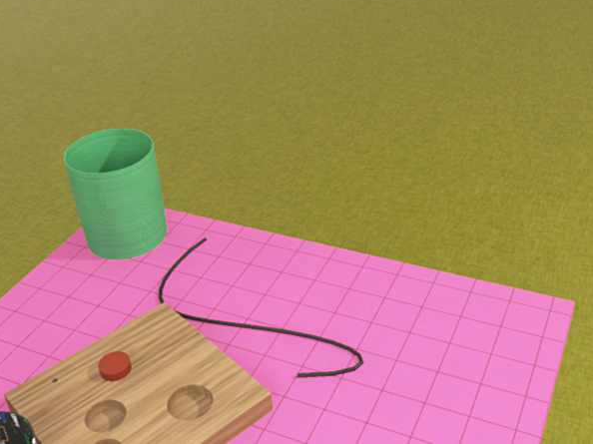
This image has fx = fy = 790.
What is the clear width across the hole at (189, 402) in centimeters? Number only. 5.1
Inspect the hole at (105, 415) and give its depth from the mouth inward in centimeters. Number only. 1.7
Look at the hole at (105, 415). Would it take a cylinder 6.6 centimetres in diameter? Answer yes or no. no
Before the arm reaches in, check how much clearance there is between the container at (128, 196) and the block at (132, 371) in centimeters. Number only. 14.6
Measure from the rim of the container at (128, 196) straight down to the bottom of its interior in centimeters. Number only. 14.1
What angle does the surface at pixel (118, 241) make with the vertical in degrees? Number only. 2
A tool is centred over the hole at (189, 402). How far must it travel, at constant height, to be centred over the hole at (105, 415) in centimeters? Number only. 9.2
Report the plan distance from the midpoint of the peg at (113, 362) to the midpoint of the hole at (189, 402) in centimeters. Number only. 10.7
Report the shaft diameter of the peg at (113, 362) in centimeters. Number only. 3.6
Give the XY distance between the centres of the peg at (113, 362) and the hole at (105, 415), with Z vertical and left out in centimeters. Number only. 6.8
